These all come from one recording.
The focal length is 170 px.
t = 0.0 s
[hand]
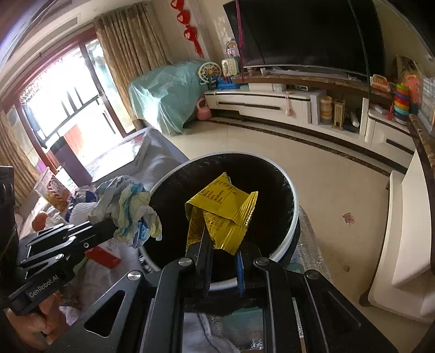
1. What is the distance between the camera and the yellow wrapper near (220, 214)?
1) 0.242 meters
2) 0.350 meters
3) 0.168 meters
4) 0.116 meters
4) 0.116 meters
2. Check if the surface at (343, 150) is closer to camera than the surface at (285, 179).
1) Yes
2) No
2) No
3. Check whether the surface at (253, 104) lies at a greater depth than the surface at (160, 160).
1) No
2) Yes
2) Yes
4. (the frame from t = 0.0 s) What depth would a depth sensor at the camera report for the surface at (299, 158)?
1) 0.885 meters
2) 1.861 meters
1) 0.885 meters
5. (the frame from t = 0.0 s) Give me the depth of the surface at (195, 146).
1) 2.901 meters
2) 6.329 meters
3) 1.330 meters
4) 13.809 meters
3) 1.330 meters
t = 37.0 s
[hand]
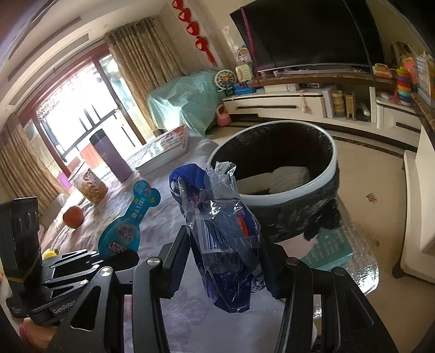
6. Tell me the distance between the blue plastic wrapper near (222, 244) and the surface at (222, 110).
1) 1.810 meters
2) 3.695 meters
1) 1.810 meters
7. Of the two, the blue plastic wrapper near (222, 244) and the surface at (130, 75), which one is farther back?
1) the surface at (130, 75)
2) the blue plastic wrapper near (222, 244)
1) the surface at (130, 75)
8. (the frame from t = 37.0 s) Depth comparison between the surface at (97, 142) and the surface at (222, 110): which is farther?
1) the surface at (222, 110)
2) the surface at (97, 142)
1) the surface at (222, 110)
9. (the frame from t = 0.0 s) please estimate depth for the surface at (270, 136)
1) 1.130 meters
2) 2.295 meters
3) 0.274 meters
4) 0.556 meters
1) 1.130 meters
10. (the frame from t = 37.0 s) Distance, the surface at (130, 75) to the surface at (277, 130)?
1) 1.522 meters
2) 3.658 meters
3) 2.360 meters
3) 2.360 meters
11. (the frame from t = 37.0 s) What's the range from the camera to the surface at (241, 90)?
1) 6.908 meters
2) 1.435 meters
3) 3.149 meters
2) 1.435 meters
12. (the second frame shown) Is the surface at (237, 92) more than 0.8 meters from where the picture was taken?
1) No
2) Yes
2) Yes
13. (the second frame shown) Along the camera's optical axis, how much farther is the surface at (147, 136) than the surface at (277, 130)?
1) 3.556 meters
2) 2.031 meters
2) 2.031 meters
